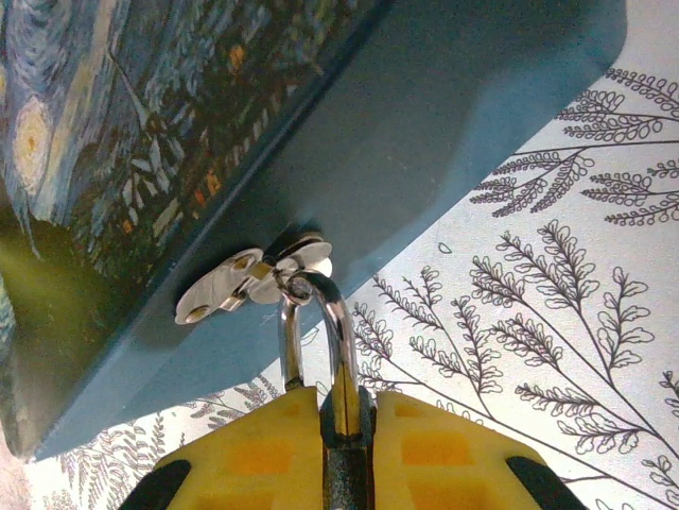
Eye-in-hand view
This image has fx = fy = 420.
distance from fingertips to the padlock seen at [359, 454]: 2.2 cm
